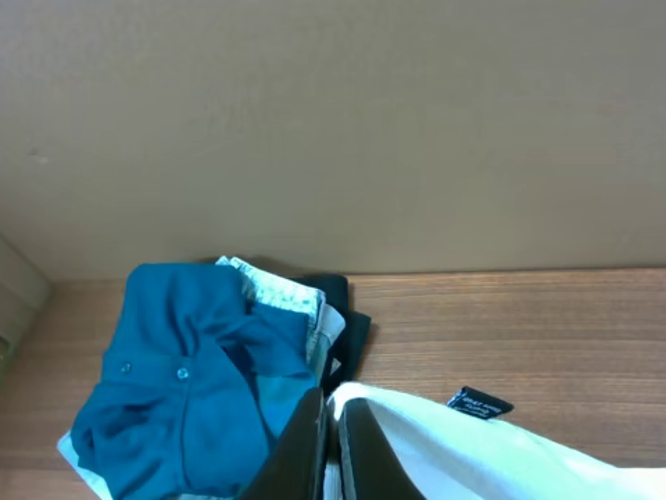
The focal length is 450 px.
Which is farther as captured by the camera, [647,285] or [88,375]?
[88,375]

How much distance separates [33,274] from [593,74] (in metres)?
0.785

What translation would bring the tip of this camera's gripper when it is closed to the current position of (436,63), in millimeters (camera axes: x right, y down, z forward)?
(84, -185, 267)

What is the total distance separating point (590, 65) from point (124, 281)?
66.5cm

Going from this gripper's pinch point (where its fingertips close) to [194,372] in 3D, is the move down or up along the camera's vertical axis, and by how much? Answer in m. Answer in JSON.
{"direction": "down", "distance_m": 0.090}

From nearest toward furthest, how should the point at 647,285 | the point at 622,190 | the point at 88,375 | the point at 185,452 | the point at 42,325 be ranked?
the point at 185,452 → the point at 622,190 → the point at 647,285 → the point at 88,375 → the point at 42,325

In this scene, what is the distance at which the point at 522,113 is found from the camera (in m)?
0.388

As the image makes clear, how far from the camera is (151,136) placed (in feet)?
1.517

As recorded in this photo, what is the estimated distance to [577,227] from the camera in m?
0.492

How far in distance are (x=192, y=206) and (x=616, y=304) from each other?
1.672 feet

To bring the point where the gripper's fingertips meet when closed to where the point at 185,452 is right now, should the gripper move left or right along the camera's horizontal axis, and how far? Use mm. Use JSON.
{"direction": "left", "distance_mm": 124}

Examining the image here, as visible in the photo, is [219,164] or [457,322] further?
[457,322]

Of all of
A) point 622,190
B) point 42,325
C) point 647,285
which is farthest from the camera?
point 42,325

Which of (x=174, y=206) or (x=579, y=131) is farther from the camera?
(x=174, y=206)

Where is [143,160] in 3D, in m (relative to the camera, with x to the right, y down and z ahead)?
(-0.207, -0.098, 0.492)

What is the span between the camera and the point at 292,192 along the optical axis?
1.651ft

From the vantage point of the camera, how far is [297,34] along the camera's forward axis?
1.172ft

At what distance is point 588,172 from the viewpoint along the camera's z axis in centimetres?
43.1

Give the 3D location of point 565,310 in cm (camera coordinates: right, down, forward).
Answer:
(27.1, 7.0, 52.0)

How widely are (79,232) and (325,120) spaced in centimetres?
40.5

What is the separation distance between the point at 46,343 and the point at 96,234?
0.621 feet

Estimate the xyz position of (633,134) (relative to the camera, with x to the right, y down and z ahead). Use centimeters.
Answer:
(26.5, -10.2, 39.2)

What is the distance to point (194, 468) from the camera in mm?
366

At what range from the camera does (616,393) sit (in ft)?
1.475

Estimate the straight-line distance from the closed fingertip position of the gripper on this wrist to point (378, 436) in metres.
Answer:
0.026

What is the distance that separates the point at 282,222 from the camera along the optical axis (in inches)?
21.59

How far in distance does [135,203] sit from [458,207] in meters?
0.385
